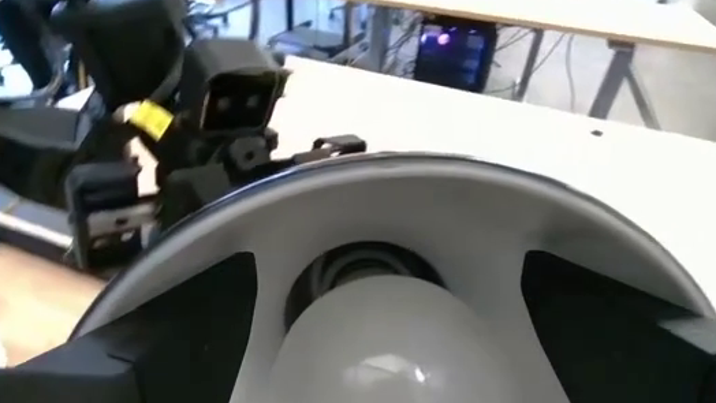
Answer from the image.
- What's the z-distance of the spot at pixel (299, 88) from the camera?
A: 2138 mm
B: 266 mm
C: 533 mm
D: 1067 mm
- D
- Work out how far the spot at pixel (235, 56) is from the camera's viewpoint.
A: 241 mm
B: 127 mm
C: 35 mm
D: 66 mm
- A
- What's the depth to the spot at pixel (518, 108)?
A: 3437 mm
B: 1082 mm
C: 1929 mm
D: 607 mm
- B
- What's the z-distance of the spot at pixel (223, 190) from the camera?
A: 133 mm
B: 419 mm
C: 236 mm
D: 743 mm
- C
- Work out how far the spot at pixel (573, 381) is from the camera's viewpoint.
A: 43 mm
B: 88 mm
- B
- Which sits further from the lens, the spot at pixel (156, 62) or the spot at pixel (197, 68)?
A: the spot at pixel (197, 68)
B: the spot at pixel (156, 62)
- B
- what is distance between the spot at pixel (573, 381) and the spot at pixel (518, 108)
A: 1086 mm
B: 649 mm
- A
